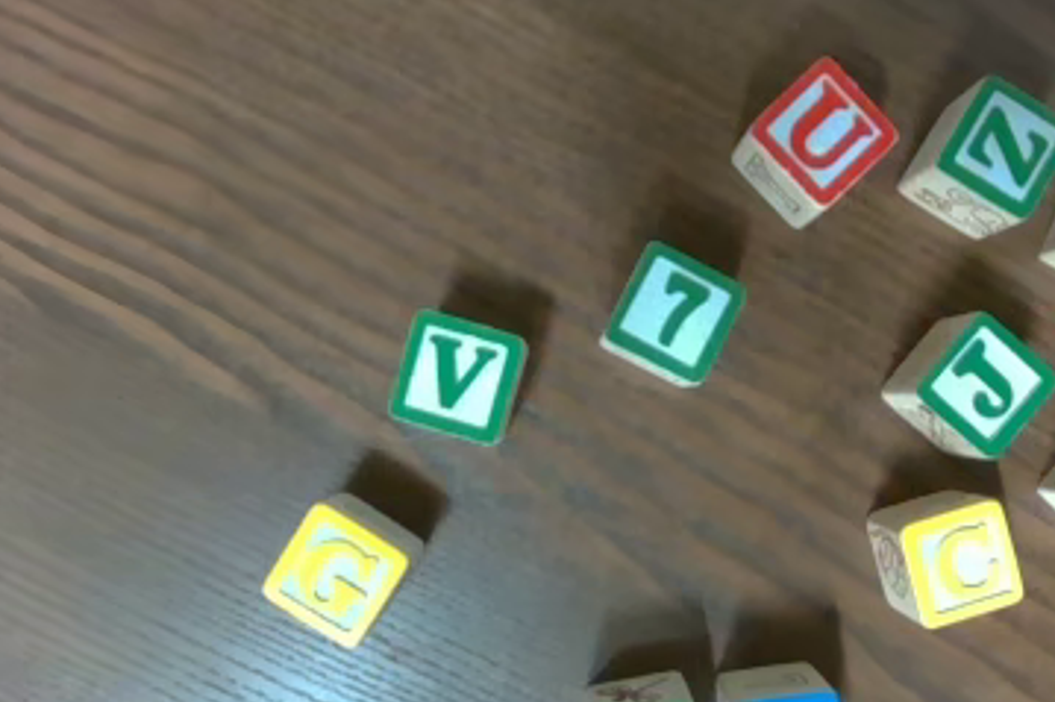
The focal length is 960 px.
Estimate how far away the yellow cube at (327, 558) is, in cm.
25.7
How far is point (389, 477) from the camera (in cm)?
28.7
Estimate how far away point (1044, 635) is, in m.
0.296
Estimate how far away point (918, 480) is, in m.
0.292
